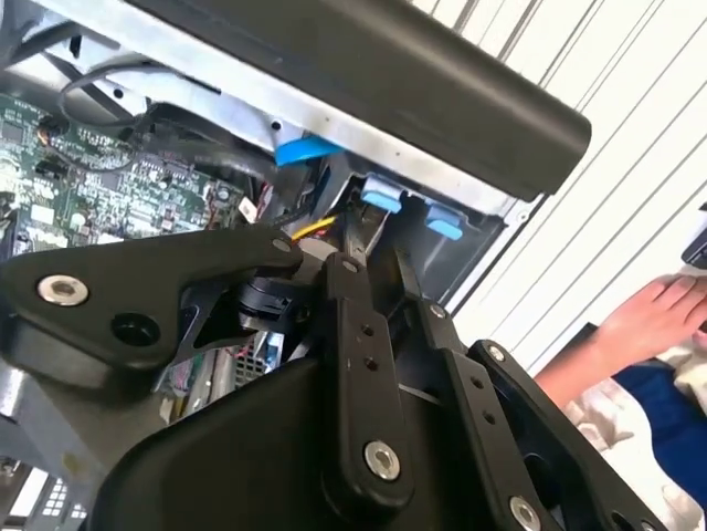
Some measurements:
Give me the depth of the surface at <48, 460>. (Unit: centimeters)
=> I'd say 6.7 cm.
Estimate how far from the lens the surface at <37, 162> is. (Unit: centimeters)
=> The depth is 28.9 cm.
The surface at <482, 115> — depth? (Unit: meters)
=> Around 0.153 m.
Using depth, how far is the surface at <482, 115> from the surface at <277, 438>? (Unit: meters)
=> I'd say 0.129 m.
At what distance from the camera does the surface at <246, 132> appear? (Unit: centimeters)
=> The camera is 21.5 cm from the surface at <246, 132>.
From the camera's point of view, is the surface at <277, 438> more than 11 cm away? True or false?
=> false
